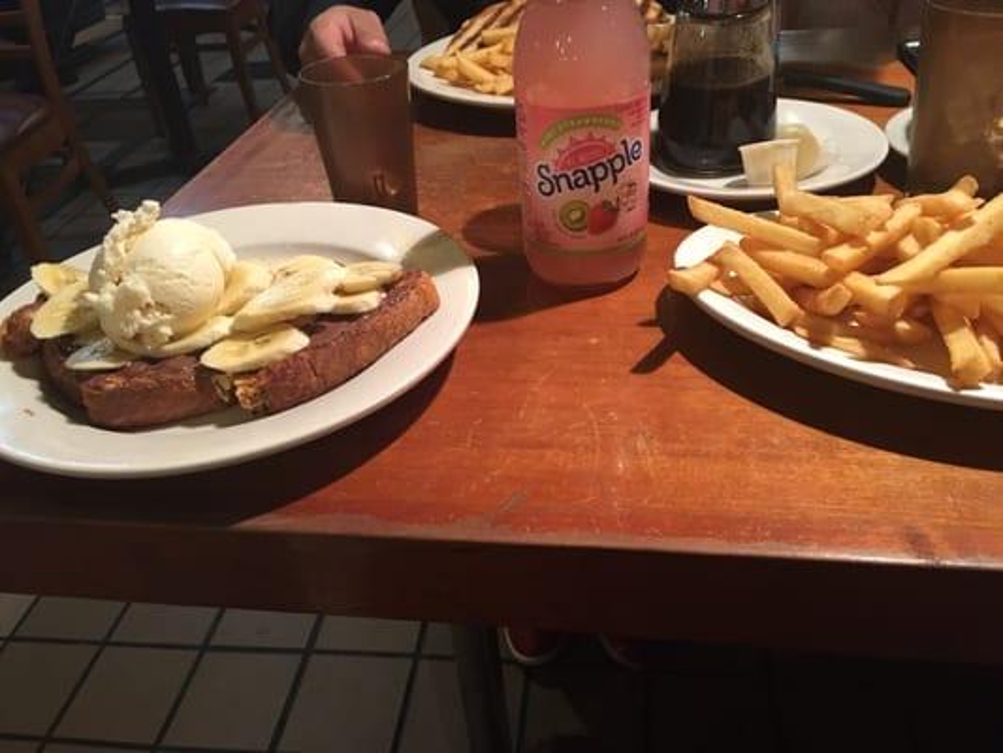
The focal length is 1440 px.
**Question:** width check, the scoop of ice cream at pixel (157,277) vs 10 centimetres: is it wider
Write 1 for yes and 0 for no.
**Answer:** 0

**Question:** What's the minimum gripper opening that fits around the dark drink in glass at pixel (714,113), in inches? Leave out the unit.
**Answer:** 3

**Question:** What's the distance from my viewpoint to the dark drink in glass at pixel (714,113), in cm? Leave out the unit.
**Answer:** 92

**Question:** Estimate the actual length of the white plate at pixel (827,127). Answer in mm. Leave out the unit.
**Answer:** 157

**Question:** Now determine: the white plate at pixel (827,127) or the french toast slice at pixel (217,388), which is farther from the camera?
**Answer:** white plate

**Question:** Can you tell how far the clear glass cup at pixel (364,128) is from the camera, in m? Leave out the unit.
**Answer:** 0.89

